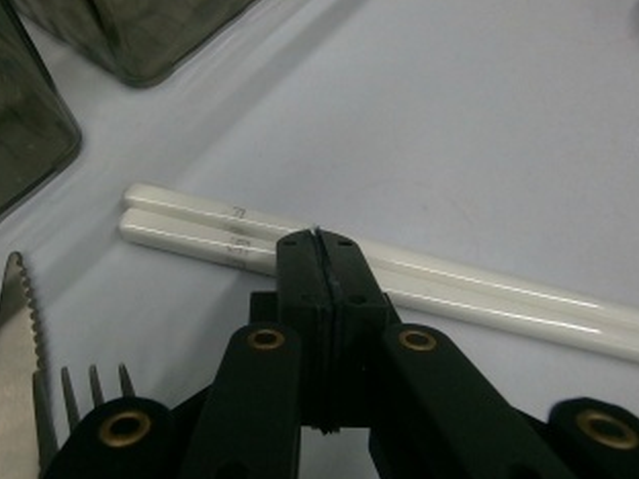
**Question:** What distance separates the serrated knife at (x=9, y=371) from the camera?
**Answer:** 9.8 cm

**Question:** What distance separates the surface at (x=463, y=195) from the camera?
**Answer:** 13.1 cm

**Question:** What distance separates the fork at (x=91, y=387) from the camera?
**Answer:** 10.0 cm

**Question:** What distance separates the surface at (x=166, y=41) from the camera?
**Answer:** 13.4 cm

